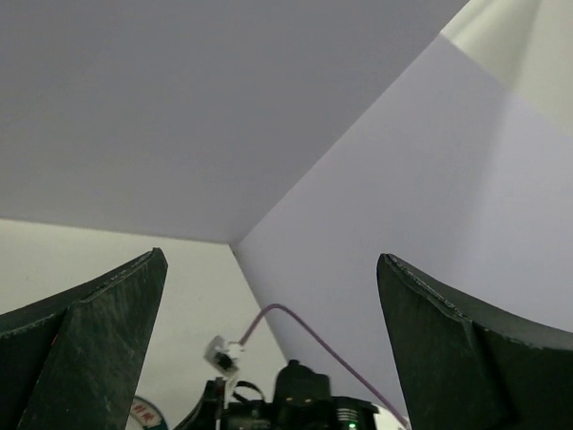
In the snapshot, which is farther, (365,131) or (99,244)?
(365,131)

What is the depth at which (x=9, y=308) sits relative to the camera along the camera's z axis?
64.5cm

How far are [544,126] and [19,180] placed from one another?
1102 millimetres

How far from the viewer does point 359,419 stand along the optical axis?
0.492 metres

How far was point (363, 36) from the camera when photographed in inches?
33.23

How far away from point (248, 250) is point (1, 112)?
0.793m

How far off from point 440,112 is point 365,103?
0.654 feet

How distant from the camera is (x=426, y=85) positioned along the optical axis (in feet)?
3.209

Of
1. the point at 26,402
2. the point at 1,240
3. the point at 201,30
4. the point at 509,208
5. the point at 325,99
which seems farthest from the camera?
the point at 325,99

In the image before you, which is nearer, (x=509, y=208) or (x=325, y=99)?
(x=509, y=208)

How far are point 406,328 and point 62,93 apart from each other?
27.53 inches

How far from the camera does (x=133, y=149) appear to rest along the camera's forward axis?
78.0cm

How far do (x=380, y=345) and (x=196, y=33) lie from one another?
81.7 centimetres

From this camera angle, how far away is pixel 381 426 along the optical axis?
49.2 cm

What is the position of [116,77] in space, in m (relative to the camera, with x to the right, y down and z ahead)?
(-0.298, -0.240, 0.644)

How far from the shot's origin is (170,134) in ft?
2.610

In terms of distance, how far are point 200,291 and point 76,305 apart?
956 mm

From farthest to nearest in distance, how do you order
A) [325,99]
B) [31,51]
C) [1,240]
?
[325,99]
[1,240]
[31,51]

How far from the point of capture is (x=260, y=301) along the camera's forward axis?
1179mm

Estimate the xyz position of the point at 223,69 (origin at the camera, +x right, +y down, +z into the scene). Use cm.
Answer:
(-12.5, -28.8, 73.6)

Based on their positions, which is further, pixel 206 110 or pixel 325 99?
pixel 325 99

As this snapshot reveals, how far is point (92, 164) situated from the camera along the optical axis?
756 mm

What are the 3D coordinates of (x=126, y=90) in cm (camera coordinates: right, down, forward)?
(-29.1, -22.6, 67.3)
